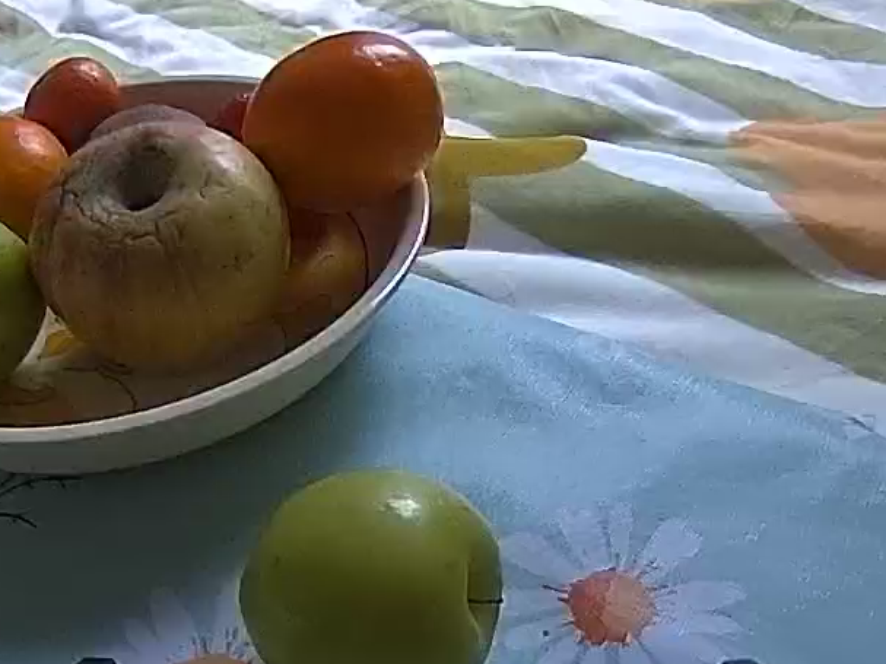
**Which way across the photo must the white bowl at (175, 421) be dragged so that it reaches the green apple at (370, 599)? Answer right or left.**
right

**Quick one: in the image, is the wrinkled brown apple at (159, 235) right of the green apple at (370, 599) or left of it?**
left

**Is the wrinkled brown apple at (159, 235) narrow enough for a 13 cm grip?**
Yes.

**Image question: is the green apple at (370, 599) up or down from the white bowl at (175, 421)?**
down

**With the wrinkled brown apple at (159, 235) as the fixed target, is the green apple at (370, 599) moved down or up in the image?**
up

